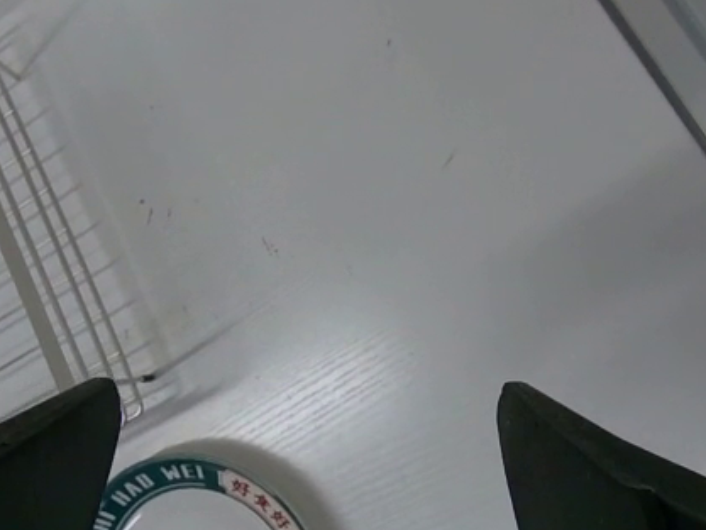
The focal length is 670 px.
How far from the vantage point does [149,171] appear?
0.44m

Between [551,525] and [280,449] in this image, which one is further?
[280,449]

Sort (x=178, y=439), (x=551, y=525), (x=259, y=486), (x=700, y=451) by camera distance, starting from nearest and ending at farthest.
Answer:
(x=551, y=525), (x=700, y=451), (x=259, y=486), (x=178, y=439)

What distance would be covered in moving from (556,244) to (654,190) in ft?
0.19

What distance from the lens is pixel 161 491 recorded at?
414mm

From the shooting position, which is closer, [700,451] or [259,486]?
[700,451]

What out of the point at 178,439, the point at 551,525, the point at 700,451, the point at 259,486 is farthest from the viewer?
the point at 178,439

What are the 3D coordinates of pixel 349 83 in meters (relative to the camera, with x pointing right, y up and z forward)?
(-0.002, 0.109, 0.411)

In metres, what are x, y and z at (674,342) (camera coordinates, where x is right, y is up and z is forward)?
(0.174, -0.042, 0.360)

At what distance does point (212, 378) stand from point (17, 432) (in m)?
0.33

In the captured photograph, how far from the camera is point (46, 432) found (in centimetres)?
11.0

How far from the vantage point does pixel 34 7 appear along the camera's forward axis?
46.6cm

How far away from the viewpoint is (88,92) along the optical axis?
0.45 m

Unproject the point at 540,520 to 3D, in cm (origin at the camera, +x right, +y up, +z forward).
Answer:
(3.4, -4.6, 11.8)

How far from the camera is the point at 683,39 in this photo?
37.4cm

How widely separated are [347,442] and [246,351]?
86 mm

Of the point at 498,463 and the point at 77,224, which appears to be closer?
the point at 498,463

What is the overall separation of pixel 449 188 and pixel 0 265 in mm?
319

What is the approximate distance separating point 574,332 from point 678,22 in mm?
178

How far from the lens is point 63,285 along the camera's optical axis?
17.84 inches

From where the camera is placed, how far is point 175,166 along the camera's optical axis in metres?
0.44

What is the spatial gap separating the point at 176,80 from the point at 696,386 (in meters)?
0.36

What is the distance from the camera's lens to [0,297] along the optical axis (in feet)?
1.53
